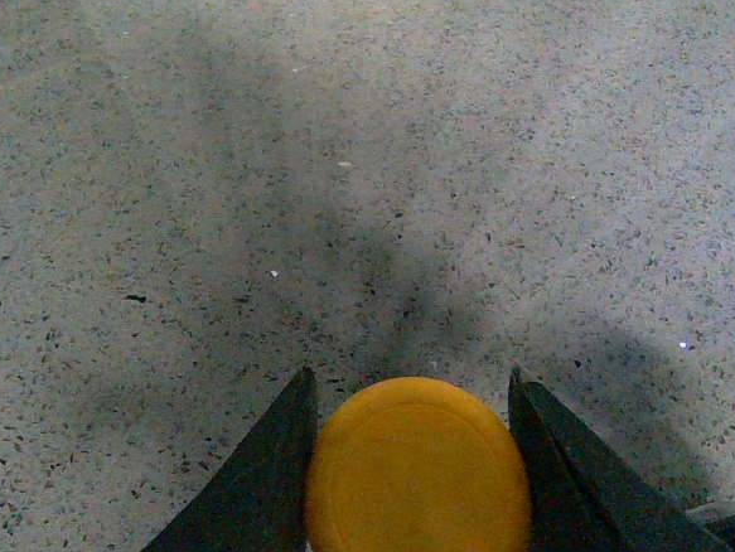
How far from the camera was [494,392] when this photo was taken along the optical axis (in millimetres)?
167

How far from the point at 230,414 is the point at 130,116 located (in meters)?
0.138

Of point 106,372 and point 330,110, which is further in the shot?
point 330,110

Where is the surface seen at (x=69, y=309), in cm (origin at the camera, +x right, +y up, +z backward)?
(-10.1, -1.1, -16.9)

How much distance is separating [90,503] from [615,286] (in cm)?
19.0

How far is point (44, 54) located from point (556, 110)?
238 mm

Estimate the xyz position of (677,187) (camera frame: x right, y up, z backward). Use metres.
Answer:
(0.134, 0.038, -0.216)

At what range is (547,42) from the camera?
257mm

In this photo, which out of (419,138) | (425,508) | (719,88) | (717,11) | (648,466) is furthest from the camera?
(717,11)

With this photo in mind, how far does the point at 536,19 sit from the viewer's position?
26.6cm

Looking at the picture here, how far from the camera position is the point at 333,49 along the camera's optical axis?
0.796 feet

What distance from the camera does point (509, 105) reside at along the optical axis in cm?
23.3

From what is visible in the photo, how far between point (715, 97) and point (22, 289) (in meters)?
0.313

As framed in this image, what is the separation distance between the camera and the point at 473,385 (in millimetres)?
167

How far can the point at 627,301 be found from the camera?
0.613 ft

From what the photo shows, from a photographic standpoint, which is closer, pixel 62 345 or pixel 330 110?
pixel 62 345

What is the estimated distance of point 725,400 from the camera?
17.2cm

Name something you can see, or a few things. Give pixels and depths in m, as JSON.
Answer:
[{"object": "speckled grey table", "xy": [338, 158], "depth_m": 0.210}, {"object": "yellow button", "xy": [417, 477], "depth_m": 0.081}]
